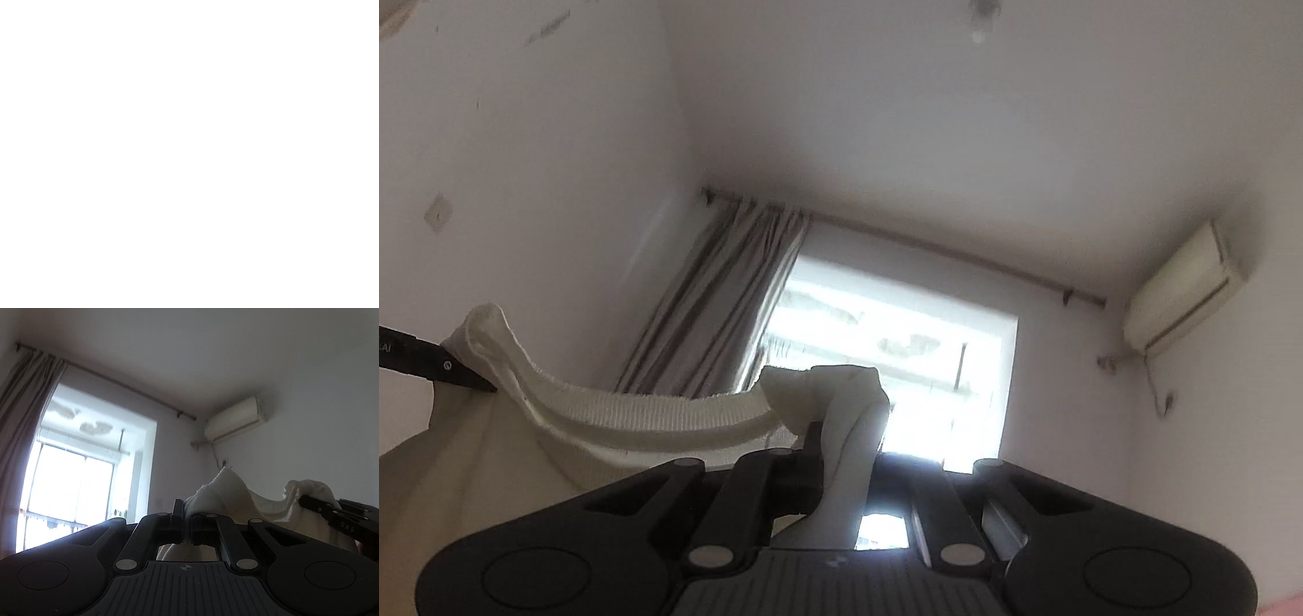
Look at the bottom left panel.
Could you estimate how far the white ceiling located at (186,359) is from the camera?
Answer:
205 centimeters.
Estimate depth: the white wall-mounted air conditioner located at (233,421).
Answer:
250 centimeters.
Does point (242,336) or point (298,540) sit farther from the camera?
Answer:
Point (242,336).
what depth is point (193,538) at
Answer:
10 centimeters.
